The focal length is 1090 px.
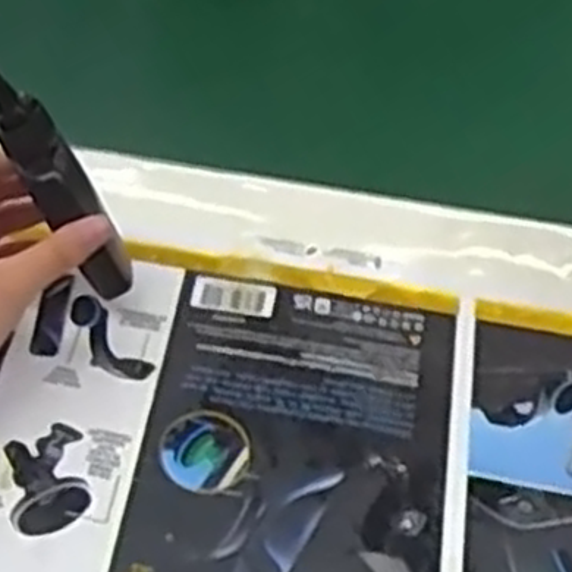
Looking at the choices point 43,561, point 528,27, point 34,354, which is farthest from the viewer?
point 528,27

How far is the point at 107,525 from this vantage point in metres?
0.494

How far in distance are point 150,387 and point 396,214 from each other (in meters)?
0.177

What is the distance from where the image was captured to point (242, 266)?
0.588 meters

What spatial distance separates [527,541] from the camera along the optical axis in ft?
1.665

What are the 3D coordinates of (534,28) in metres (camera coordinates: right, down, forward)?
(0.188, -0.196, 0.848)

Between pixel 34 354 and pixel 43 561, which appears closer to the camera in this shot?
pixel 43 561

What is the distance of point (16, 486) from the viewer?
1.641 feet

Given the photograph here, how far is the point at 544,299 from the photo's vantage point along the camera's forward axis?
58.4cm

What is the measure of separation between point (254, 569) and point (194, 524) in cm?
3.4

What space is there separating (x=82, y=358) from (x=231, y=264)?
9.8 cm

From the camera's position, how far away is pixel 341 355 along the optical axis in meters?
0.556

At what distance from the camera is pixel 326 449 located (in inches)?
20.70

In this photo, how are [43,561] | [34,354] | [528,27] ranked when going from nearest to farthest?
[43,561], [34,354], [528,27]

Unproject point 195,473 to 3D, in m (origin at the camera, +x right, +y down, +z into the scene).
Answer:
(-0.043, 0.088, 0.514)

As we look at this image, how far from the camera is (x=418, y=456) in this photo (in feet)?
1.715

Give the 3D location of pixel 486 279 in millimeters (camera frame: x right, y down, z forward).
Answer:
(104, -4, 586)

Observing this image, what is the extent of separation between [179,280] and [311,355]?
81 mm

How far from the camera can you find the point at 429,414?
54.0 cm

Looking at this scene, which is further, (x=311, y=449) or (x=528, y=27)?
(x=528, y=27)

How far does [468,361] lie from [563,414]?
0.167 ft

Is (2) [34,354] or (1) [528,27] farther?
(1) [528,27]

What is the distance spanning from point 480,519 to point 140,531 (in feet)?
0.504
